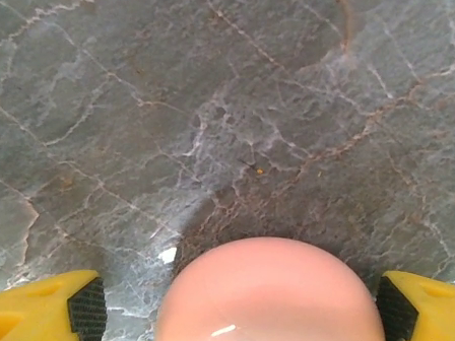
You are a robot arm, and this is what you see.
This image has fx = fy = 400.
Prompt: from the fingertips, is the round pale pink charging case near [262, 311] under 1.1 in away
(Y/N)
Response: Y

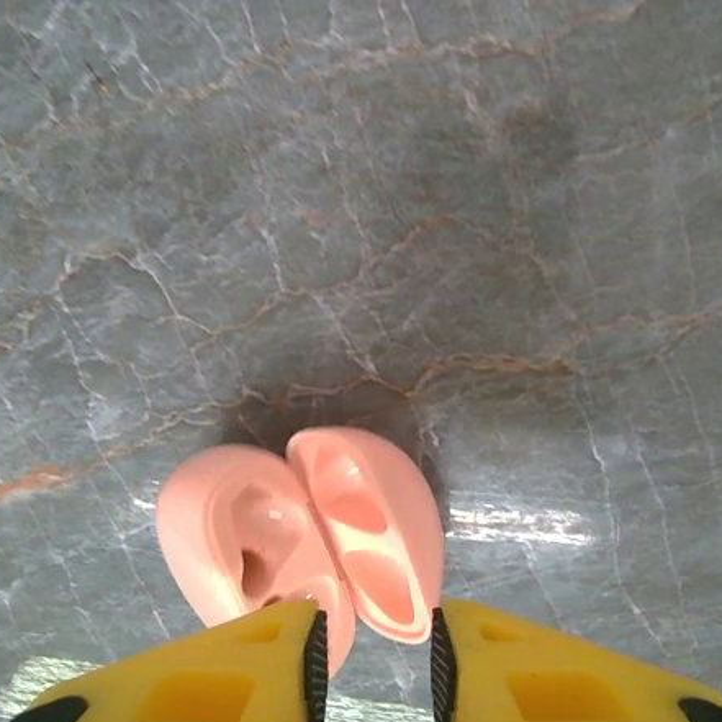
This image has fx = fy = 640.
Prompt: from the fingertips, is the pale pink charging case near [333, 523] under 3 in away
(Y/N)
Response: Y

